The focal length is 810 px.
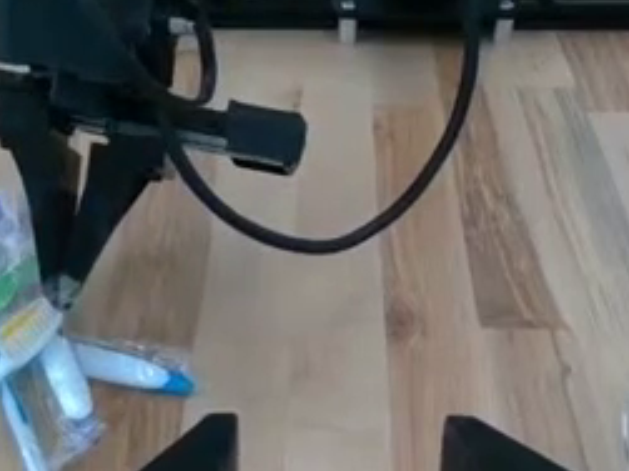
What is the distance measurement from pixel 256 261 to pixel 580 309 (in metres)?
0.157

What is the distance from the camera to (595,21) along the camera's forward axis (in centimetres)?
59.8

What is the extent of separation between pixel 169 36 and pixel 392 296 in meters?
0.157

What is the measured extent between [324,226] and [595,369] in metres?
0.152

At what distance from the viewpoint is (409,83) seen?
54.5cm

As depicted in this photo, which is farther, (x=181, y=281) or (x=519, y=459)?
(x=181, y=281)

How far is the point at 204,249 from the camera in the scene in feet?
1.378

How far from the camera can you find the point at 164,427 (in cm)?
33.3

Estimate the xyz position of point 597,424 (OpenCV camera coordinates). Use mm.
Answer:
(117, 79, 340)

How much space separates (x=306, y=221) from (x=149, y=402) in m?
0.139

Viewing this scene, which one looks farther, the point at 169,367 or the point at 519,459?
the point at 169,367

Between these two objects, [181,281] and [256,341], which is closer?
[256,341]

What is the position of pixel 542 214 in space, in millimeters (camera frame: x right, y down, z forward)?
(121, -10, 445)

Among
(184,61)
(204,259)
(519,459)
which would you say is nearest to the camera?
(519,459)

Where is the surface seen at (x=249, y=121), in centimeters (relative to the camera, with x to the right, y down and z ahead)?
(-2.6, -4.4, 32.5)

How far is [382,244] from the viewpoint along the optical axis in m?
0.424

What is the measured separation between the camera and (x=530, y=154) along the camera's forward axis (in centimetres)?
48.7

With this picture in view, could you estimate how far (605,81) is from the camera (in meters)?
0.549

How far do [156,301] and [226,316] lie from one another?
0.036 meters

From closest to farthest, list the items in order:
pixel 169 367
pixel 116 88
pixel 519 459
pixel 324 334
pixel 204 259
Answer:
pixel 519 459, pixel 116 88, pixel 169 367, pixel 324 334, pixel 204 259

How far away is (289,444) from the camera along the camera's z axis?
32.8 centimetres

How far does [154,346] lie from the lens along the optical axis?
0.368 meters

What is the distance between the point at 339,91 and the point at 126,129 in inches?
9.12
